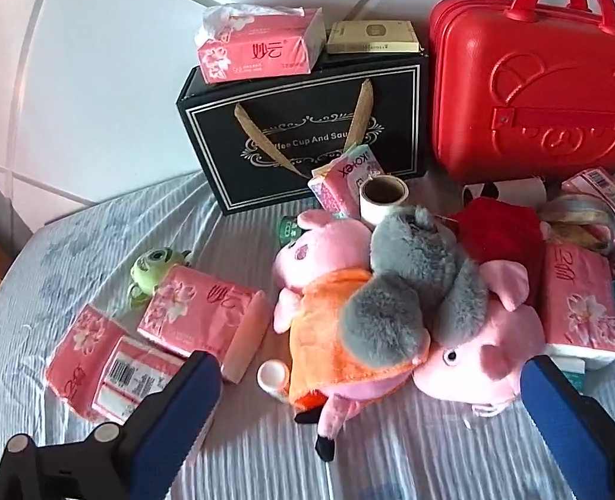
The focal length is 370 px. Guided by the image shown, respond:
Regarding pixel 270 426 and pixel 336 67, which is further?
pixel 336 67

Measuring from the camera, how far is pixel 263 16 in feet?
1.055

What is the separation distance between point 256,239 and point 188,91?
0.654 ft

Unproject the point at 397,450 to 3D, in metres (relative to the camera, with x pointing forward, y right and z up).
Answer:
(0.278, 0.072, -0.176)

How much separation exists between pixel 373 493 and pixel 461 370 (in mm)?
132

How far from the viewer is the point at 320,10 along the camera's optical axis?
1.095 feet

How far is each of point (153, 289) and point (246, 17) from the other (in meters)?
0.306

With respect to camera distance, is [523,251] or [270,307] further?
[270,307]

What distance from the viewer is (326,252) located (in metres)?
0.329

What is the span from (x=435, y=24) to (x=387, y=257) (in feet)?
0.891

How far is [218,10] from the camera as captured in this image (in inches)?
12.96

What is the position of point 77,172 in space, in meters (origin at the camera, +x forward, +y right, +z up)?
(0.551, -0.418, 0.135)

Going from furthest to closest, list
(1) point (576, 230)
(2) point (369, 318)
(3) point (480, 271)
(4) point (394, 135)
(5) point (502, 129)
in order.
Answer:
(4) point (394, 135) → (5) point (502, 129) → (1) point (576, 230) → (3) point (480, 271) → (2) point (369, 318)

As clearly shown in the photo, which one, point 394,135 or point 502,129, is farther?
point 394,135

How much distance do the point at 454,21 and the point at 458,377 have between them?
34.1 centimetres

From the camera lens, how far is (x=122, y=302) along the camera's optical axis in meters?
0.434

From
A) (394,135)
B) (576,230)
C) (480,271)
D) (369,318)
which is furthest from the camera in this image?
(394,135)

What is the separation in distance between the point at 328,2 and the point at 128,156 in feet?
1.284

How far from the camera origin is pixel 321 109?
15.11 inches

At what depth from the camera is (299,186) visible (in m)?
0.469

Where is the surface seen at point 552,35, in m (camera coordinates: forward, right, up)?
(0.261, 0.239, 0.223)

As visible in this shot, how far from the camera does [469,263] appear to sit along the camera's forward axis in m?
0.273

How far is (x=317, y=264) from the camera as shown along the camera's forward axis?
1.080 feet
